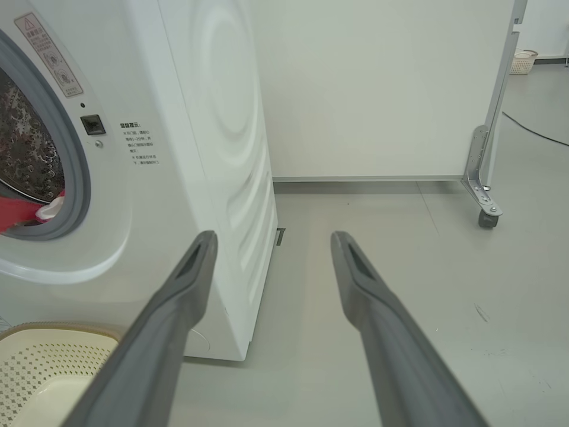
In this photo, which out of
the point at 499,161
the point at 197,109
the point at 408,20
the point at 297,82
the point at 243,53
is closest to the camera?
the point at 197,109

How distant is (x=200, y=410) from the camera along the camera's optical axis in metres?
0.480

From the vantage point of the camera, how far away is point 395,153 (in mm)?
898

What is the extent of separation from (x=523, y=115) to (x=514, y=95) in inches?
15.18

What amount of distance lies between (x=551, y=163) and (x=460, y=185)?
1.279ft

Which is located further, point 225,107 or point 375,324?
point 225,107

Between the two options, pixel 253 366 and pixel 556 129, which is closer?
pixel 253 366

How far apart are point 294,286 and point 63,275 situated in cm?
46.6

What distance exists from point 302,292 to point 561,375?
47.0cm

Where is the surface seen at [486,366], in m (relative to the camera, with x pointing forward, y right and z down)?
(0.519, 0.350, 0.265)

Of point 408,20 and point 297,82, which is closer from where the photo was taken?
point 408,20

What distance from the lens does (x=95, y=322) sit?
49.5 centimetres

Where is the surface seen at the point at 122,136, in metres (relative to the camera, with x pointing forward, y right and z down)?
(0.281, -0.163, -0.078)

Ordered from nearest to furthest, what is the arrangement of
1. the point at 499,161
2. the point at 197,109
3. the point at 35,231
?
the point at 197,109 < the point at 35,231 < the point at 499,161

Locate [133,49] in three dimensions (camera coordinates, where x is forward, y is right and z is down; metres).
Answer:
(0.234, -0.127, -0.139)

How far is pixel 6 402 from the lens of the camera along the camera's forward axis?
17.88 inches

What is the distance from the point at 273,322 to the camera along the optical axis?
61.9cm

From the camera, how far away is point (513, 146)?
3.988 ft

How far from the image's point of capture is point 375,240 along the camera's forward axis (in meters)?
0.817

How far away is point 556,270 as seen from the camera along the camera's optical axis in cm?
67.8

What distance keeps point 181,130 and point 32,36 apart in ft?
0.528

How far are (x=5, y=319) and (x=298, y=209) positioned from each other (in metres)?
0.787

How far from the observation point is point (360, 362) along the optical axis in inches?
21.18
